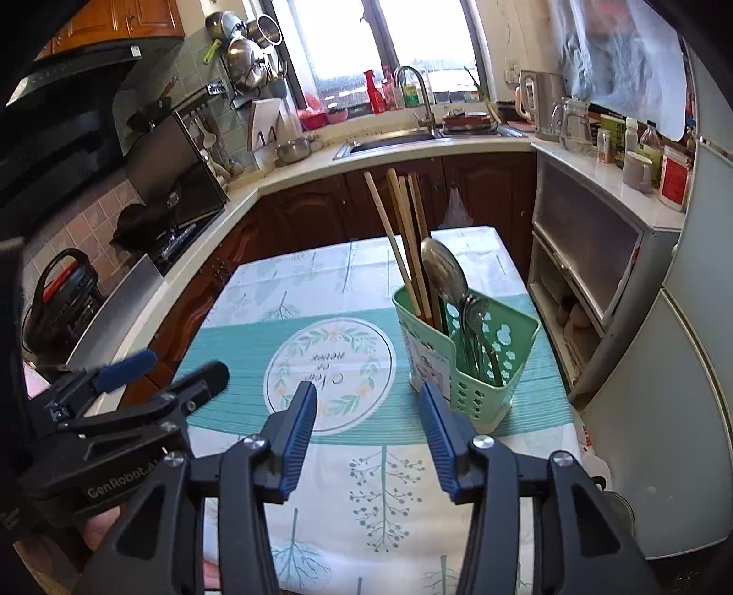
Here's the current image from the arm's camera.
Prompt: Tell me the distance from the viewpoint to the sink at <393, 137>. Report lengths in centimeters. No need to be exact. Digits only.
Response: 114

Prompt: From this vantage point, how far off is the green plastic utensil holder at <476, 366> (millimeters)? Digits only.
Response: 253

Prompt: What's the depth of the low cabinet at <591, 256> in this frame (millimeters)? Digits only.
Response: 585

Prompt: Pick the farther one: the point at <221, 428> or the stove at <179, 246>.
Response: stove at <179, 246>

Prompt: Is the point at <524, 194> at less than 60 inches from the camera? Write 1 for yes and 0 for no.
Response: 1

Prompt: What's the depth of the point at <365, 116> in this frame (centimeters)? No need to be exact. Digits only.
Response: 119

